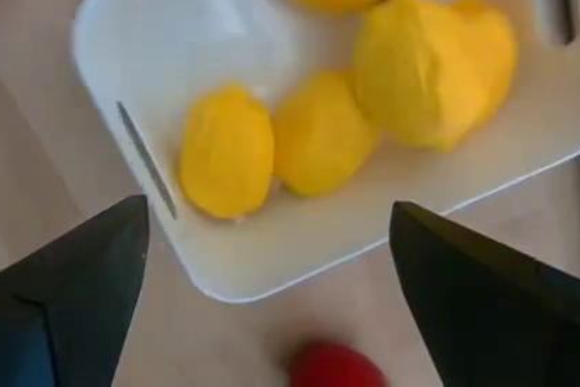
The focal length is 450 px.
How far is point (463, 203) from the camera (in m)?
0.191
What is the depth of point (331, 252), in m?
0.199
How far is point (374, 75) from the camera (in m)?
0.188
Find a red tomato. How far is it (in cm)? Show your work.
Pixel: (331, 366)
Opposite edges: (294, 365), (374, 365)
Span in pixels = 374 - 294 = 80 px
Physical span ~ 5.1 cm
Depth = focal length * physical span / span in pixels = 450 * 5.1 / 80 = 28.7 cm
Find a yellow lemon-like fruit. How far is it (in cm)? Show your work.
Pixel: (324, 134)
Opposite edges: (279, 176), (355, 100)
Span in pixels = sqrt((355 - 279)**2 + (176 - 100)**2) = 107 px
Physical span ~ 4.9 cm
Depth = focal length * physical span / span in pixels = 450 * 4.9 / 107 = 20.6 cm
